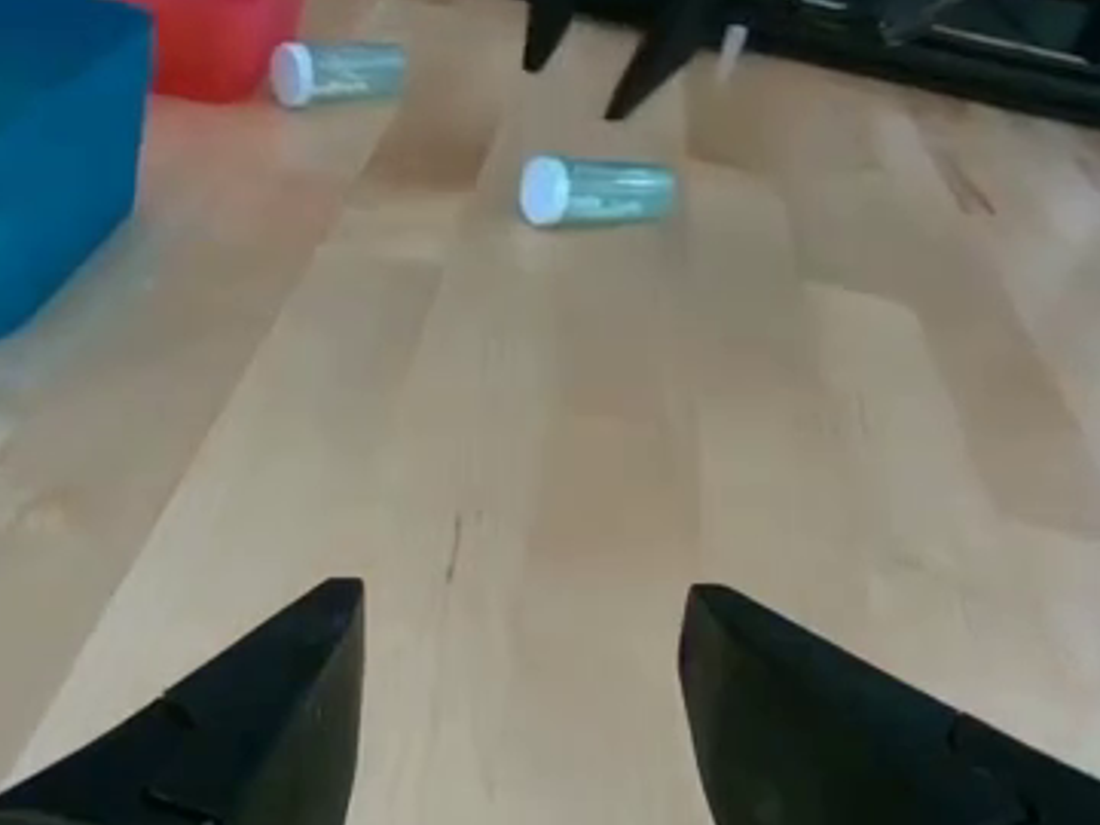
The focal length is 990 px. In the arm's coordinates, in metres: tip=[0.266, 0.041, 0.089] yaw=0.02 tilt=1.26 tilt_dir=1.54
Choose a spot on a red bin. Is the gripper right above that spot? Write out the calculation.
Red bin: pixel (215, 10)
Where the gripper would land: below the image
Offset right in the image ≈ -0.102 m
Offset up in the image ≈ 0.375 m
Image right, in the arm's axes = (cos(yaw), sin(yaw)) = (cos(0.02), sin(0.02)) = (1.000, 0.020)
Image up, in the arm's axes = (-sin(yaw), cos(yaw)) = (-0.020, 1.000)
Move = offset right * image right + offset up * image up = -0.102 * (1.000, 0.020) + 0.375 * (-0.020, 1.000) = (-0.109, 0.373) m
Goal = tip + move = (0.266, 0.041) + (-0.109, 0.373) = (0.157, 0.414) m
Length of the move = sqrt((-0.109)^2 + 0.373^2) = 0.389 m
Lined up (within 0.02 m)? 0.389 >= 0.02, so no
